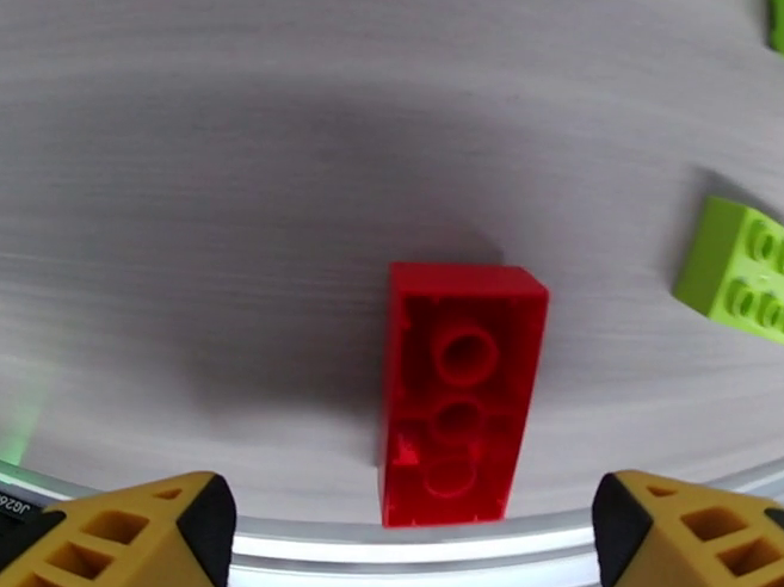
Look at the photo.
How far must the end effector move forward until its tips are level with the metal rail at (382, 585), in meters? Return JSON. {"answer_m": 0.019}
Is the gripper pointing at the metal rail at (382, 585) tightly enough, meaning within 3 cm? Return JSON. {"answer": false}
